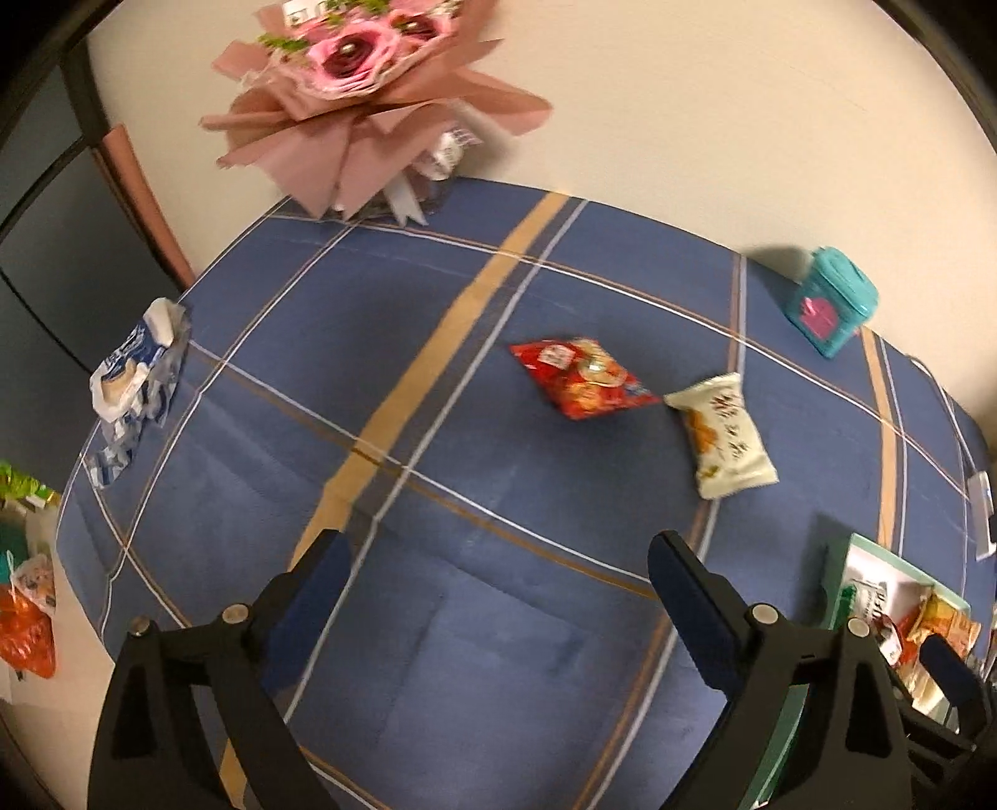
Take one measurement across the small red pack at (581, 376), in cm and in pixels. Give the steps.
True size ≈ 4.6 cm
Endpoints: (557, 405), (604, 351)
Apparent size = √((604 - 557)² + (405 - 351)²) = 72 px
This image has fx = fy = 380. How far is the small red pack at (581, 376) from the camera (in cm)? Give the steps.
Distance from the camera = focal length × true size / apparent size = 380 × 4.6 / 72 = 24.3 cm
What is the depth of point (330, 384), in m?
0.285
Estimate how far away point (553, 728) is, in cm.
17.2
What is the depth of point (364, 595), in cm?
21.2
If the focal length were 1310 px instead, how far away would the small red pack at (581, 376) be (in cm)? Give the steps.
Distance from the camera = focal length × true size / apparent size = 1310 × 4.6 / 72 = 83.7 cm
